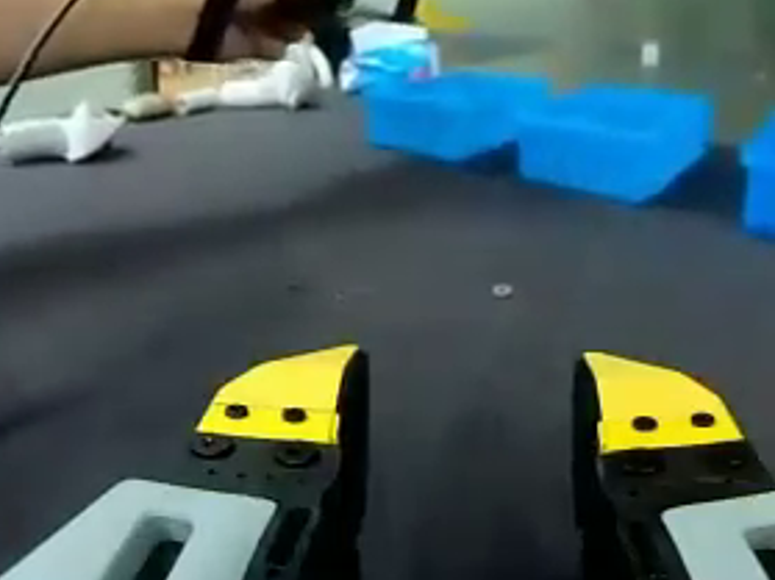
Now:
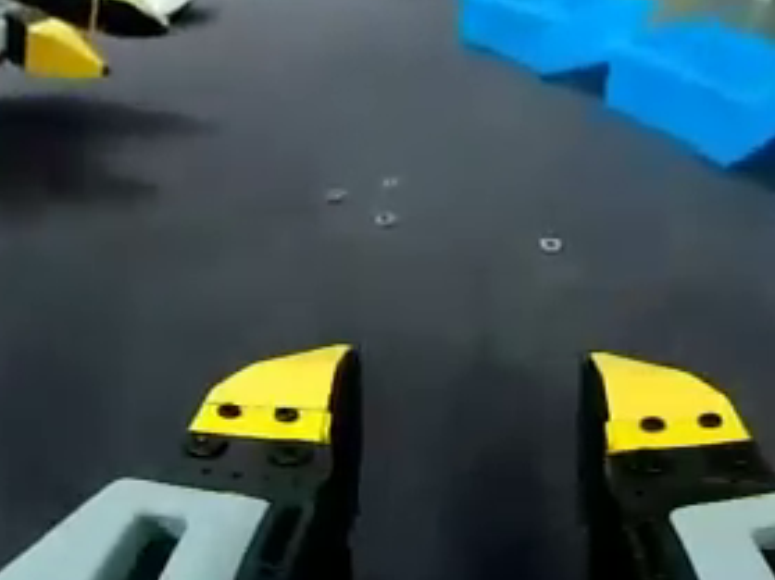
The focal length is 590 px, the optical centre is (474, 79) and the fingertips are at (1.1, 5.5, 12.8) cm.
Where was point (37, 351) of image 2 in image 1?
[30, 447]
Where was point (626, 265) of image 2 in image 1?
[574, 300]
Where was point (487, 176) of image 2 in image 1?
[426, 250]
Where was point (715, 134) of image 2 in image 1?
[625, 181]
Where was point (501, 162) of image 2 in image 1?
[436, 237]
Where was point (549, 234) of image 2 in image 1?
[499, 282]
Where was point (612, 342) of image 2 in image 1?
[600, 347]
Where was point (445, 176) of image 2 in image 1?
[387, 255]
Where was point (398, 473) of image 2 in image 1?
[395, 509]
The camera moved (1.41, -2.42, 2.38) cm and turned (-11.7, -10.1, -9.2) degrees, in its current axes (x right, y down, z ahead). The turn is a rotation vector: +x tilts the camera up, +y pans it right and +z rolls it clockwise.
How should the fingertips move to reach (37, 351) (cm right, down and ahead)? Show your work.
Match in image 1: (30, 447)
Lens distortion: too large to triangulate
Depth by eye ≈ 15.2 cm
Right of the camera ≈ -15.8 cm
Down from the camera ≈ 9.8 cm
Offset = (right, down, depth) - fingertips = (-15.8, 9.8, 15.2) - (1.1, 5.5, 12.8) = (-16.9, 4.3, 2.4) cm
Between the fingers? no
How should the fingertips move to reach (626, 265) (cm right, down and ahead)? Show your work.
Match in image 1: (574, 300)
Lens distortion: small
Corrected for the turn = (574, 300) rotated by (11.7, 10.1, 9.2) degrees = (649, 198)
Disparity in y = 198 - 265 = -67 px
Pixels from centre = 198 - 79 = 119 px
Depth = (focal length × move down - pixels from centre × move ahead) / disparity = (590 × (-2.42) - 119 × 2.38) / (-67) = (-1427.8 - 283.22) / (-67) = -1711.02 / (-67) = 25.5 cm
Right of the camera ≈ 7.0 cm
Down from the camera ≈ 8.5 cm
Offset = (right, down, depth) - fingertips = (7.0, 8.5, 25.5) - (1.1, 5.5, 12.8) = (5.9, 3.0, 12.7) cm
Between the fingers? no
